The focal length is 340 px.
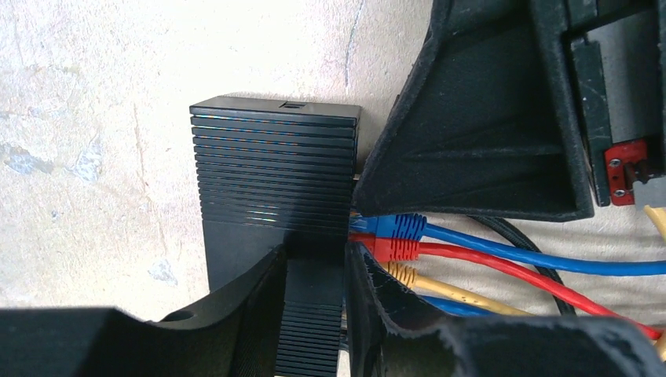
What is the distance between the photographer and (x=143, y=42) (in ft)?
0.487

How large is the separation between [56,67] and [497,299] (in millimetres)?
248

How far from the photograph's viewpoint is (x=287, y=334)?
16.6cm

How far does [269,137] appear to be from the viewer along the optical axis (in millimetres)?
131

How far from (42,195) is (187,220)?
0.083 m

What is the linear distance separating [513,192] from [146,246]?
0.609 ft

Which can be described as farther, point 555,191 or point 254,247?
point 254,247

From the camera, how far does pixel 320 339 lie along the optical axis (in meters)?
0.168

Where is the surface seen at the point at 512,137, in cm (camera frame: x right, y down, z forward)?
(4.9, -1.5, 9.4)

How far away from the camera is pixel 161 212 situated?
0.180 metres

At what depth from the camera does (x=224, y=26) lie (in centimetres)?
14.3

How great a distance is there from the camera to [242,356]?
74mm

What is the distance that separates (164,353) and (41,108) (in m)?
0.182

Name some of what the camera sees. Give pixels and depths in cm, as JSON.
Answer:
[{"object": "table", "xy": [94, 118], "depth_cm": 16.4}]

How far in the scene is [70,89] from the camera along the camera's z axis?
0.159m

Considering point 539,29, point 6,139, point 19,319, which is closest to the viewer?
point 19,319

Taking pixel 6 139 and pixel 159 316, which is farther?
pixel 159 316

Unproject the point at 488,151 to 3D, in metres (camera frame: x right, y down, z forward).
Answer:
(0.043, -0.012, 0.098)
